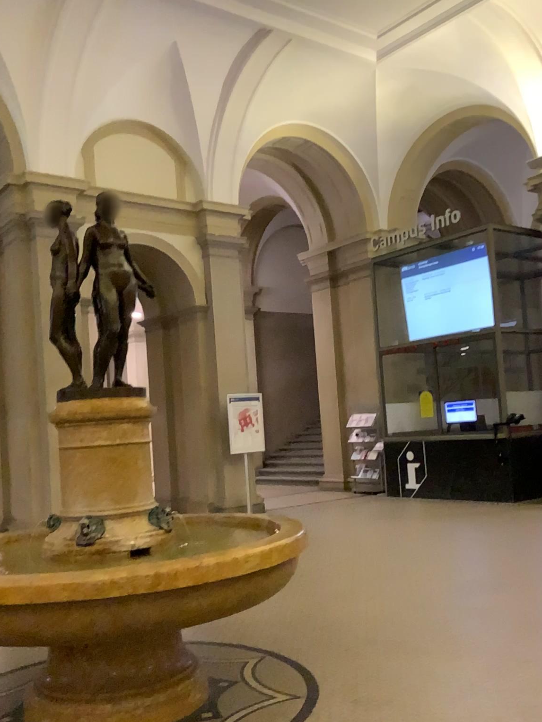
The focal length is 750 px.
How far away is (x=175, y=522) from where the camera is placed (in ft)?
13.2

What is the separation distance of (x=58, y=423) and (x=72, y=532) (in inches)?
20.7

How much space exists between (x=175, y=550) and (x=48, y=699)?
91 cm

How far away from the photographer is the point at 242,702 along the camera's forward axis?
3.50 m

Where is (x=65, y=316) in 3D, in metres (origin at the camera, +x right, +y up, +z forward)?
(-1.02, 0.22, 3.76)

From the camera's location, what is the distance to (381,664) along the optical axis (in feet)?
12.8

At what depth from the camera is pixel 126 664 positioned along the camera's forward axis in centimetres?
348

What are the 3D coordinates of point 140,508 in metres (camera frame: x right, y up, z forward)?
(-0.65, -0.73, 3.71)

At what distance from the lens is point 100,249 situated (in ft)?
12.3

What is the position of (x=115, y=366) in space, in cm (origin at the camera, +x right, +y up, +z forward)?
(-78, -3, 376)

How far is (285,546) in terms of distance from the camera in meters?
3.39

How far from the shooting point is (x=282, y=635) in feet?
14.6

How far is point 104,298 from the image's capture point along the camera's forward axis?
374cm

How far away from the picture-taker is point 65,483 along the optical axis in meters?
3.58
